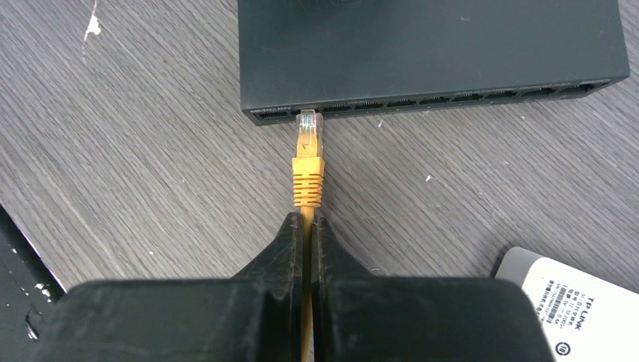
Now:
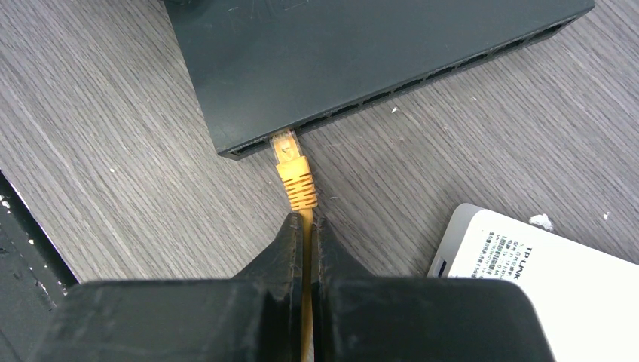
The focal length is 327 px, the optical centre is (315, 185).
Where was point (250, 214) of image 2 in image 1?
hidden
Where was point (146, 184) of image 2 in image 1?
[185, 265]
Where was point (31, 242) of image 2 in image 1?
hidden
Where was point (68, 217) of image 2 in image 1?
hidden
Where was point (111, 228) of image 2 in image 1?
hidden
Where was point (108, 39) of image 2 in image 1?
[141, 123]
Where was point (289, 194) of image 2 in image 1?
moved
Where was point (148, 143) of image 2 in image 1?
[185, 224]
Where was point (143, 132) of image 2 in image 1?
[179, 213]
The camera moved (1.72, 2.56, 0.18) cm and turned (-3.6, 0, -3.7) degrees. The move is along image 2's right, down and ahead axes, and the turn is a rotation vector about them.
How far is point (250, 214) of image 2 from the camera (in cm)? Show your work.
Same point in image 1: hidden, so can't triangulate
Depth ≈ 15.4 cm
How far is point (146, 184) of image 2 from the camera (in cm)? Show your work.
Same point in image 1: (185, 265)
Lens distortion: small
Corrected for the turn = (185, 265) rotated by (3.6, 0, 3.7) degrees = (182, 235)
Parallax in y = 235 − 184 = 51 px
Pixels from centre = 235 − 185 = 50 px
Depth = (focal length × move down − pixels from centre × move ahead) / parallax = (327 × 2.56 − 50 × 0.18) / 51 = (837.12 − 9) / 51 = 828.12 / 51 = 16.2 cm
